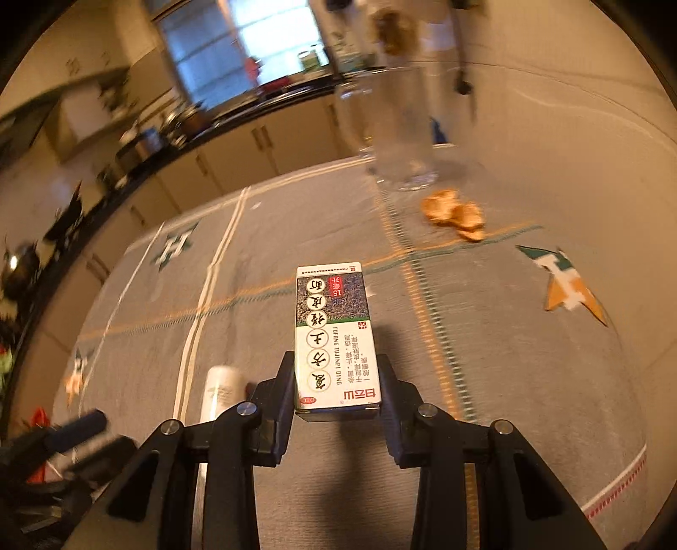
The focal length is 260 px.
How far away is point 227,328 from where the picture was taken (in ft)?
0.709

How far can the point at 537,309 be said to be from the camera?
0.149 metres

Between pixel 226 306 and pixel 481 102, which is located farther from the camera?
pixel 481 102

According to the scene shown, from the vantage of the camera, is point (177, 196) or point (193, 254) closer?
point (193, 254)

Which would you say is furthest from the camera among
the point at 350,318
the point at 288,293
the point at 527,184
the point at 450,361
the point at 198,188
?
the point at 198,188

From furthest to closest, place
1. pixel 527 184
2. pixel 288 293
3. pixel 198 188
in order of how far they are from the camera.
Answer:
pixel 198 188
pixel 527 184
pixel 288 293

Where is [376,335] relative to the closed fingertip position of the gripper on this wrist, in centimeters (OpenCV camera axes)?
(2.9, -0.7, 4.8)

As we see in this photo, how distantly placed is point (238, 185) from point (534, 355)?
1.543 metres

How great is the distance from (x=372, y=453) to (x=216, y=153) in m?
1.518

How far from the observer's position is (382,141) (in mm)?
272

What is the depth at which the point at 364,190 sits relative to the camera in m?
0.309

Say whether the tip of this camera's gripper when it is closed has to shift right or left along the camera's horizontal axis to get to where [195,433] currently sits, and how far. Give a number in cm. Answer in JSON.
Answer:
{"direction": "left", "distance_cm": 4.7}

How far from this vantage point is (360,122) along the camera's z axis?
283 millimetres

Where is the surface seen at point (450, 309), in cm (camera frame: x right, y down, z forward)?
(8.4, 1.2, 17.3)

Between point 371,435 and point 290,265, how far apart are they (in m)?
0.172

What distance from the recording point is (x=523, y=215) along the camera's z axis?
213 mm

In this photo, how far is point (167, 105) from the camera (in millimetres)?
1256

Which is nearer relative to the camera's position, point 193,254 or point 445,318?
point 445,318

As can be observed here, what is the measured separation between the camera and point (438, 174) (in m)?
0.296

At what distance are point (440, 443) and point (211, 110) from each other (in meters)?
2.185

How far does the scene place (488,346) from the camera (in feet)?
0.481

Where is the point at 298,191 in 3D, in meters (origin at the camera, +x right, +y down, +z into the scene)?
(-0.052, -0.148, 0.357)

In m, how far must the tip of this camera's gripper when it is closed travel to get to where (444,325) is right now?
0.085

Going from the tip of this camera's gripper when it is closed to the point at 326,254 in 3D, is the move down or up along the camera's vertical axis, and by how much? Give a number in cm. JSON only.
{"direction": "up", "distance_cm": 7.3}

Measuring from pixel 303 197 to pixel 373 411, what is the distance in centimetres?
30.5

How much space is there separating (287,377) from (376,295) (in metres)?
0.117

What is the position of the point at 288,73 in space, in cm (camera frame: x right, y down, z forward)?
(-30.5, -149.5, 128.3)
